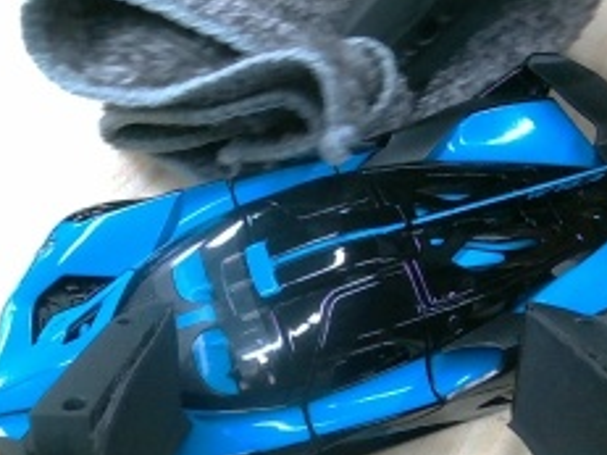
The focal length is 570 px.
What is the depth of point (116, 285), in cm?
12.2
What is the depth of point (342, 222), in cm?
12.0
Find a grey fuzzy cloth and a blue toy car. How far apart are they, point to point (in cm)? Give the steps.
Grey fuzzy cloth: at (237, 85), depth ≈ 11.9 cm
Blue toy car: at (350, 274), depth ≈ 11.5 cm
Difference in the image plane ≈ 4.6 cm
Depth difference = 11.9 - 11.5 = 0.4 cm
Straight-line distance = √(difference in the image plane² + depth difference²) = √(4.6² + 0.4²) = 4.6 cm
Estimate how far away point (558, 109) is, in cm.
13.3
